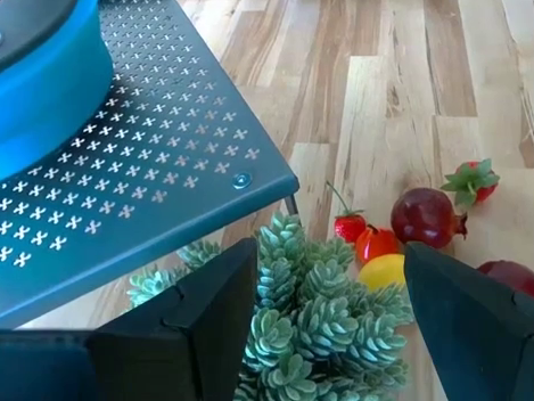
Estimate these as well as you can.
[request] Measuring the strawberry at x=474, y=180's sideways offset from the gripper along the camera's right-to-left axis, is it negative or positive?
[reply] negative
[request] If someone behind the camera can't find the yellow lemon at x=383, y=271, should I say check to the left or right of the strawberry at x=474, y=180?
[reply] left
